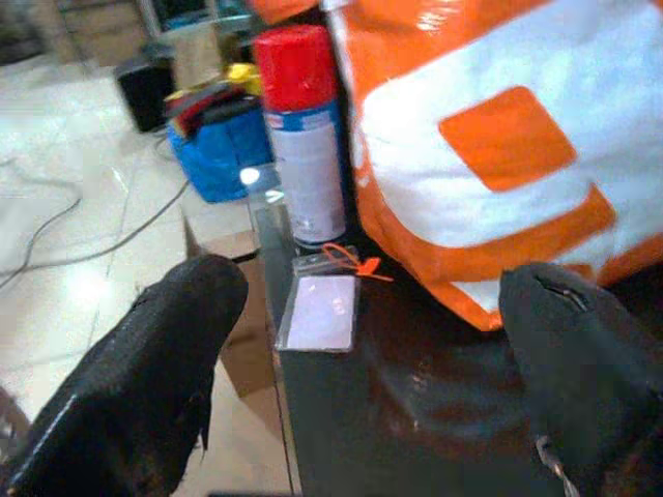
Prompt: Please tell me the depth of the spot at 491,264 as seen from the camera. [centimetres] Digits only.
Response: 27.6

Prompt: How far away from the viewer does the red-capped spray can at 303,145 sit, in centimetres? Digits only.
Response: 34.3

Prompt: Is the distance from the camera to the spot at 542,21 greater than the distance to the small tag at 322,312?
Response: No.

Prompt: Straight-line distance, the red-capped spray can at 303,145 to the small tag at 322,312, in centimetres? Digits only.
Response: 13.7

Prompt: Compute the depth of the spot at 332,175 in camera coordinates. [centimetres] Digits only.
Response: 36.7

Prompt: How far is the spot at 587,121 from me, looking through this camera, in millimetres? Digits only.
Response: 225

